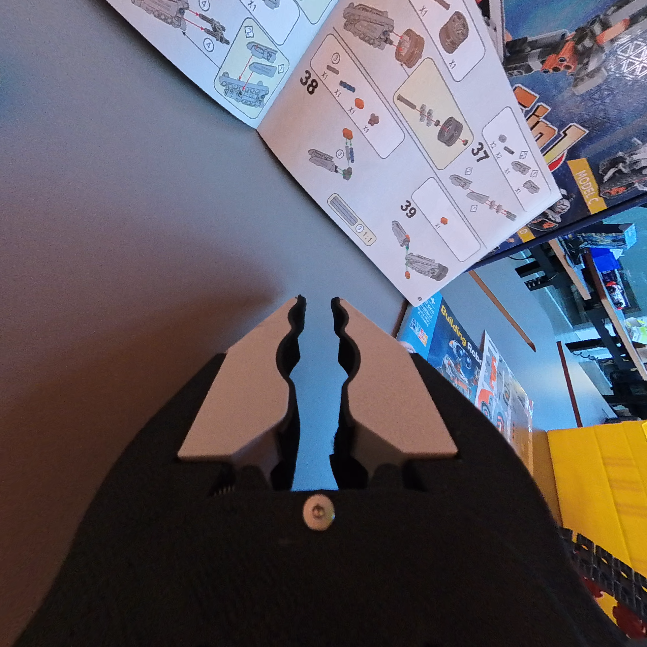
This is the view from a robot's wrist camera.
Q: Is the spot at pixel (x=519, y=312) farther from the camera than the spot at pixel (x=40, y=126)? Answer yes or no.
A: Yes
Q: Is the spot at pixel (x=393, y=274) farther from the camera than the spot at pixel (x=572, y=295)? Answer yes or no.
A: No
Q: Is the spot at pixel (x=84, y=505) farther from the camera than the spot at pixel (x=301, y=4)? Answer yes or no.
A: No
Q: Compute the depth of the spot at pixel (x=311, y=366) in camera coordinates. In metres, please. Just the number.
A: 0.16
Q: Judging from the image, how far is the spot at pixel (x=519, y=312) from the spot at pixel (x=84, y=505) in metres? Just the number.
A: 0.57
